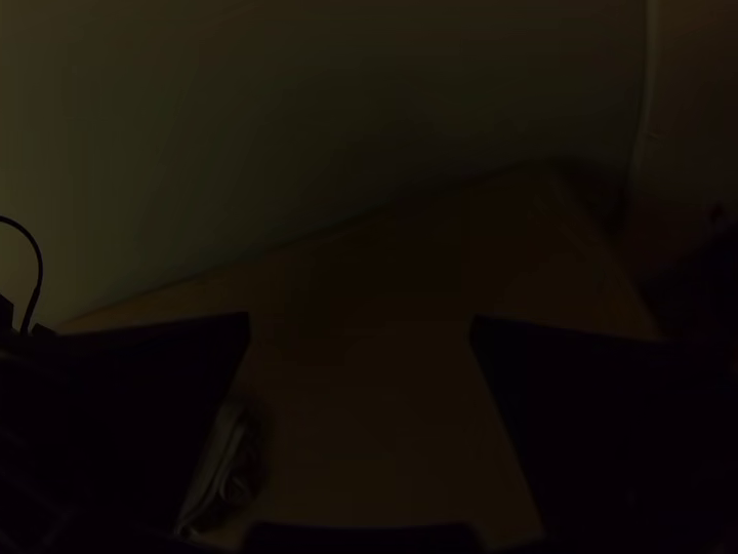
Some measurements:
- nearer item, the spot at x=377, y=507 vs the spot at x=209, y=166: the spot at x=377, y=507
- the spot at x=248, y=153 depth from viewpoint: 17.6 inches
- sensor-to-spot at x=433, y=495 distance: 11.5 inches
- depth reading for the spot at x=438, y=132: 18.4 inches
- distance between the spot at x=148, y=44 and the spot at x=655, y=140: 34.7 inches
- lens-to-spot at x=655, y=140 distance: 19.5 inches
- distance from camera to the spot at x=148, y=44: 11.6 inches
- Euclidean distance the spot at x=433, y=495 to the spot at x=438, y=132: 18.0 inches
